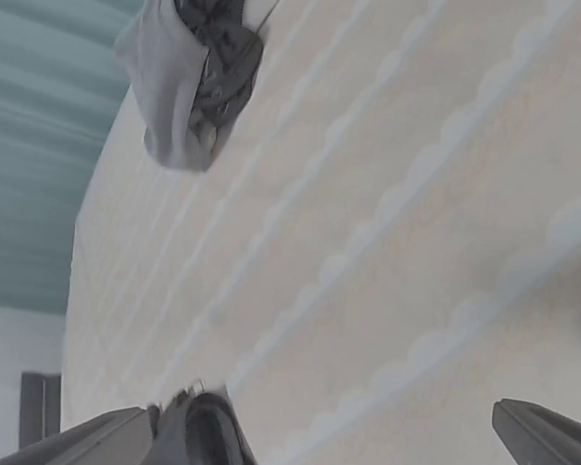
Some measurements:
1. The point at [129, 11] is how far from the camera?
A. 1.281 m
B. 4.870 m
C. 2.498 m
A
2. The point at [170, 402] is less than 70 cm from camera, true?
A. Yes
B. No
A
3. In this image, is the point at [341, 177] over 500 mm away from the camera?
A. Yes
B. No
B
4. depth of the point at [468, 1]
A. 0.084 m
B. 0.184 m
B
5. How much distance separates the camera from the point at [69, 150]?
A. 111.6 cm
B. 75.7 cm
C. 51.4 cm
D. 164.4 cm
D
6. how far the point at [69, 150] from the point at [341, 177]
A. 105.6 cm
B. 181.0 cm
B
